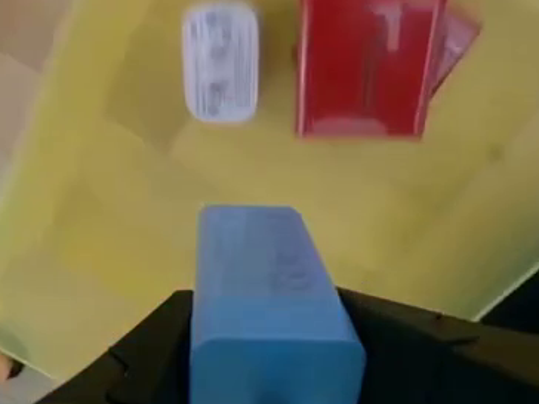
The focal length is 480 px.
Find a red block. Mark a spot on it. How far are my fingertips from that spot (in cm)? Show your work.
Where the fingertips would meet: pixel (262, 311), depth ≈ 10.9 cm
Red block: pixel (372, 8), depth ≈ 15.4 cm
Forward = object depth - fingertip depth = 15.4 - 10.9 = 4.5 cm
Right of the fingertips ≈ 4.0 cm
Down from the fingertips ≈ -9.0 cm
Straight-line distance = sqrt(forward^2 + right^2 + down^2) = sqrt(4.5^2 + 4.0^2 + (-9.0)^2) = 10.8 cm
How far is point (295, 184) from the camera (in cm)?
23.5
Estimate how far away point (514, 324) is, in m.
0.228
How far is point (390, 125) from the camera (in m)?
0.171
